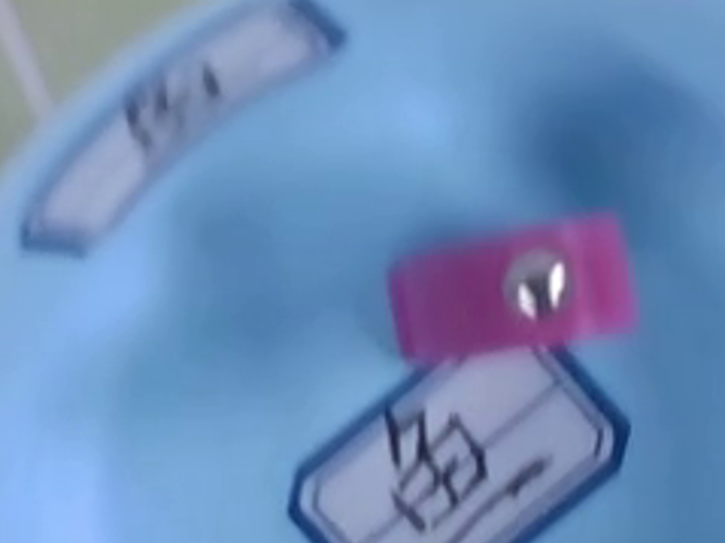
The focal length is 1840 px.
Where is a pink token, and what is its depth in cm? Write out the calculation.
Location: (544, 286)
Endpoints: (499, 238), (524, 347)
Span in the image = √((524 − 499)² + (347 − 238)²) = 112 px
Physical span ≈ 1.1 cm
Distance = focal length × physical span ÷ span in the image = 1840 × 1.1 ÷ 112 = 18.1 cm
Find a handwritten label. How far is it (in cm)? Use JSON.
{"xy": [489, 447], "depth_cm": 21.9}
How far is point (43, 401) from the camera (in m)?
0.207
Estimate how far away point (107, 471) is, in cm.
21.7
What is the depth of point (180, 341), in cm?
21.7
